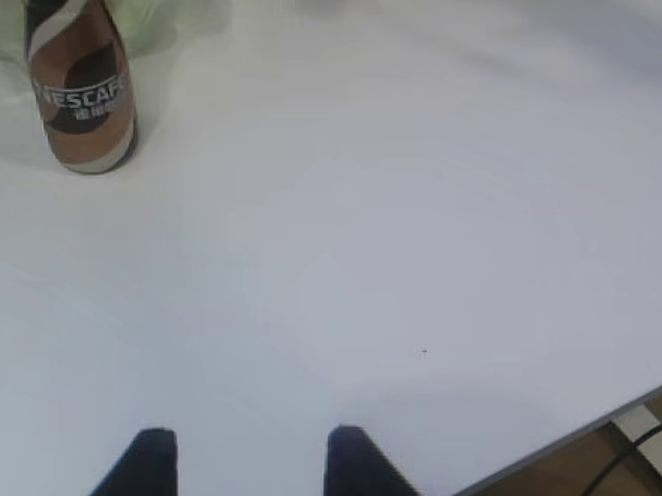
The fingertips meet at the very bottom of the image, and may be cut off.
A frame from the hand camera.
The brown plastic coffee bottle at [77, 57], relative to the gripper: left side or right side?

Left.

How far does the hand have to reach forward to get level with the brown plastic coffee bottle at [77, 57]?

Roughly 12.5 in.

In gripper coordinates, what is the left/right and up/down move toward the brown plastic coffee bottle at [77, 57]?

Left 3.6 in / up 1.8 in.

